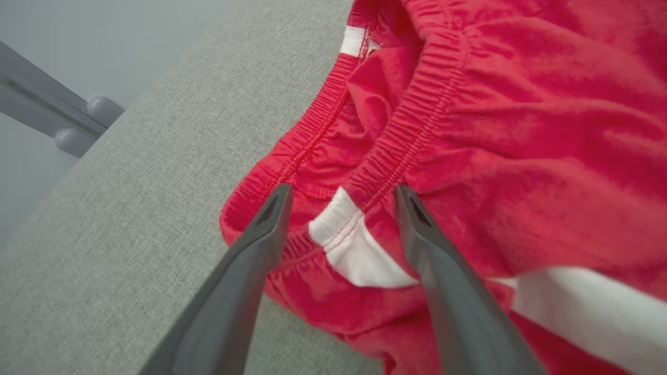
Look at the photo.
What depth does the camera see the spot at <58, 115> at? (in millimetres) 373 mm
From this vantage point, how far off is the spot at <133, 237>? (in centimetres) 14.6 cm
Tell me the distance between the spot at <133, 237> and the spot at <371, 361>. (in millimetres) 146 mm
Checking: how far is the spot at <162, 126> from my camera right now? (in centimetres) 18.5 cm
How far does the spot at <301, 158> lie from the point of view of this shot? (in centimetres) 14.1 cm
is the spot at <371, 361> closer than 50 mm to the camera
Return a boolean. False
